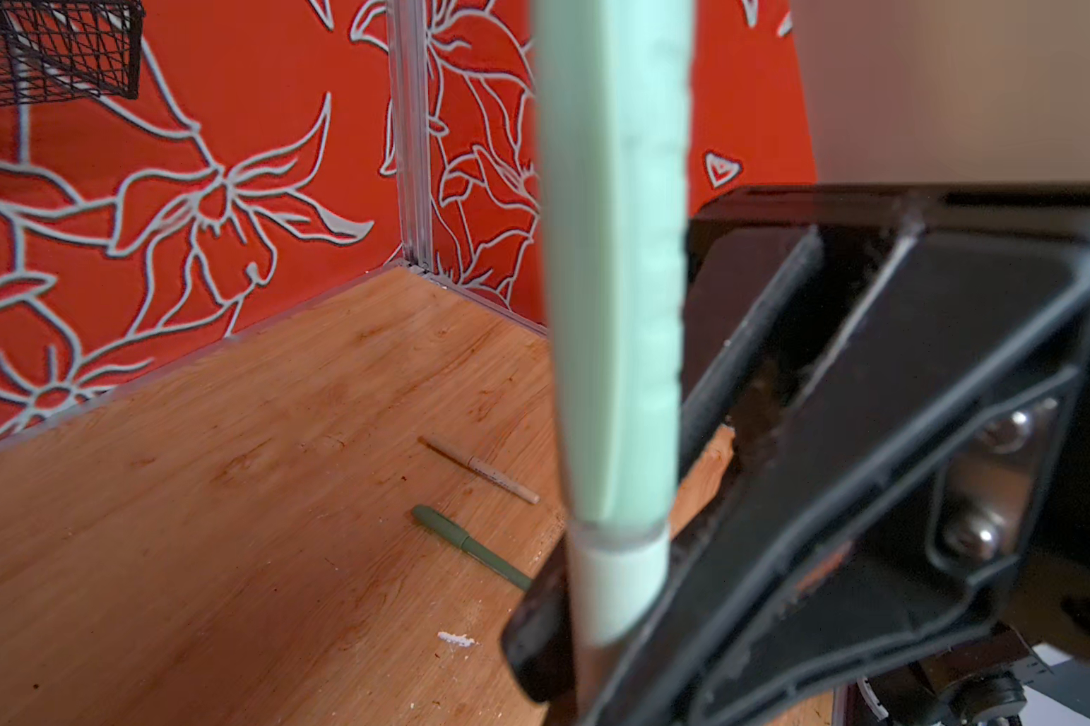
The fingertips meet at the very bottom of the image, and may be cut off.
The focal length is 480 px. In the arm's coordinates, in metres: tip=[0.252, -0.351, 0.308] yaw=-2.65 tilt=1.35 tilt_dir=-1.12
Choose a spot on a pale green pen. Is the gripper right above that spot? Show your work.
Pale green pen: pixel (617, 587)
Going straight down, the gripper lands at: (604, 682)
Gap right in the image: about -0.008 m, after correcting for the viewing angle (in raw pixels, the point is right of the landing spot)
Gap up in the image: about -0.013 m, after correcting for the viewing angle (in raw pixels, the point is above the landing spot)
Image right, in the arm's axes = (cos(yaw), sin(yaw)) = (cos(-2.65), sin(-2.65)) = (-0.882, -0.472)
Image up, in the arm's axes = (-sin(yaw), cos(yaw)) = (0.472, -0.882)
Move = gap right * image right + gap up * image up = -0.008 * (-0.882, -0.472) + (-0.013) * (0.472, -0.882) = (0.001, 0.015) m
Target = tip + move = (0.252, -0.351) + (0.001, 0.015) = (0.253, -0.336) m
Distance to move = sqrt(0.001^2 + 0.015^2) = 0.015 m
Lined up (within 0.02 m)? 0.015 < 0.02, so yes
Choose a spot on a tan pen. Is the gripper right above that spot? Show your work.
Tan pen: pixel (482, 470)
Going straight down, the gripper lands at: (604, 682)
Gap right in the image: about -0.076 m
Gap up in the image: about 0.296 m
Image right, in the arm's axes = (cos(yaw), sin(yaw)) = (cos(-2.65), sin(-2.65)) = (-0.882, -0.472)
Image up, in the arm's axes = (-sin(yaw), cos(yaw)) = (0.472, -0.882)
Move = gap right * image right + gap up * image up = -0.076 * (-0.882, -0.472) + 0.296 * (0.472, -0.882) = (0.207, -0.225) m
Target = tip + move = (0.252, -0.351) + (0.207, -0.225) = (0.459, -0.576) m
Distance to move = sqrt(0.207^2 + (-0.225)^2) = 0.306 m
Lined up (within 0.02 m)? 0.306 >= 0.02, so no
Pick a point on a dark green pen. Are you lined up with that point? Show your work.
Dark green pen: pixel (469, 546)
Going straight down, the gripper lands at: (604, 682)
Gap right in the image: about -0.071 m
Gap up in the image: about 0.214 m
Image right, in the arm's axes = (cos(yaw), sin(yaw)) = (cos(-2.65), sin(-2.65)) = (-0.882, -0.472)
Image up, in the arm's axes = (-sin(yaw), cos(yaw)) = (0.472, -0.882)
Move = gap right * image right + gap up * image up = -0.071 * (-0.882, -0.472) + 0.214 * (0.472, -0.882) = (0.164, -0.155) m
Target = tip + move = (0.252, -0.351) + (0.164, -0.155) = (0.416, -0.506) m
Distance to move = sqrt(0.164^2 + (-0.155)^2) = 0.226 m
Lined up (within 0.02 m)? 0.226 >= 0.02, so no
